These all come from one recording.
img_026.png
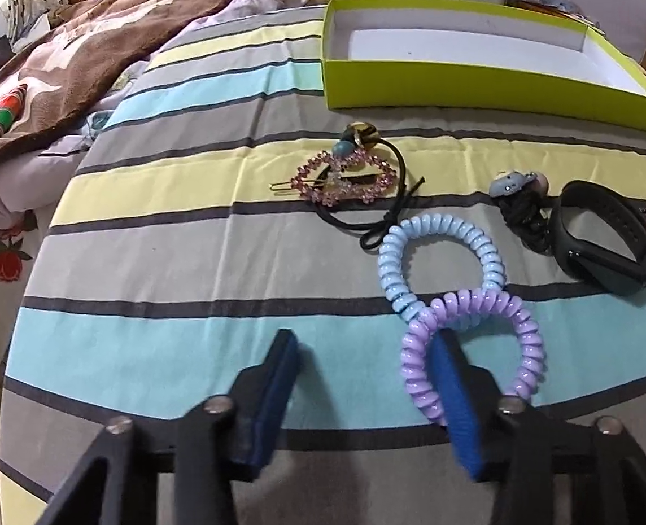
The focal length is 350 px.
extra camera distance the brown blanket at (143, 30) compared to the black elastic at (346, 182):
337 mm
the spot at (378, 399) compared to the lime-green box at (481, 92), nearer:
the spot at (378, 399)
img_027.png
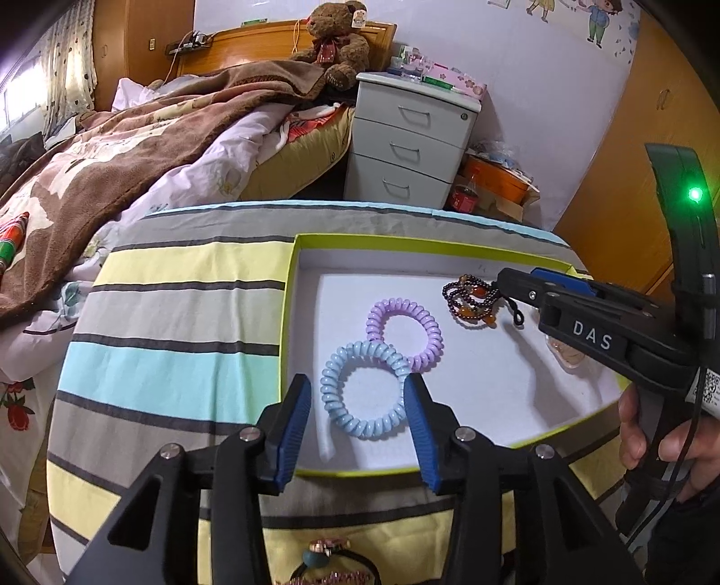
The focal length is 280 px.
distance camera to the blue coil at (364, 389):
157 mm
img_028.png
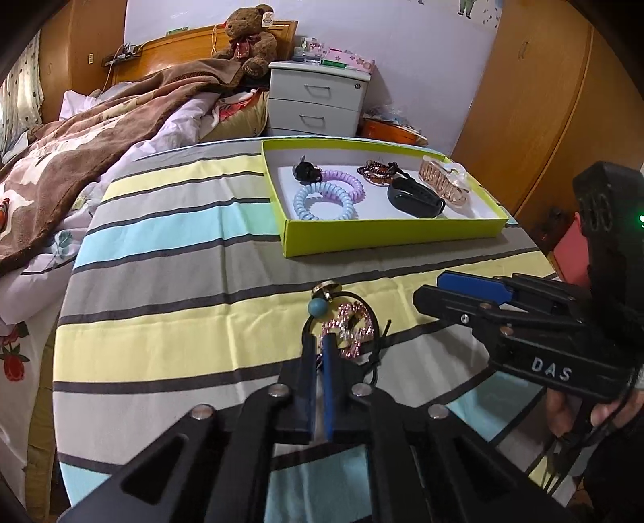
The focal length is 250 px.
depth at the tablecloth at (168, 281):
151 mm
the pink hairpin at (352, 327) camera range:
150 mm
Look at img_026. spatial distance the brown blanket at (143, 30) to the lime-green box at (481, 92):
654 mm
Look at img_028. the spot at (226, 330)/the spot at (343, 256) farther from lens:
the spot at (343, 256)
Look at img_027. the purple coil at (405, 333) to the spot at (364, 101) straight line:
867 mm
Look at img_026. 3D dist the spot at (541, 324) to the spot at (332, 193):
109 mm
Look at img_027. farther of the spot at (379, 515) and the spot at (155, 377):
the spot at (155, 377)
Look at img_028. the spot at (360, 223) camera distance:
171 mm
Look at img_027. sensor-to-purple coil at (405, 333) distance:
184 mm
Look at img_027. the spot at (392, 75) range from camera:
719 mm
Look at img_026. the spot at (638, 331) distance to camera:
107 mm
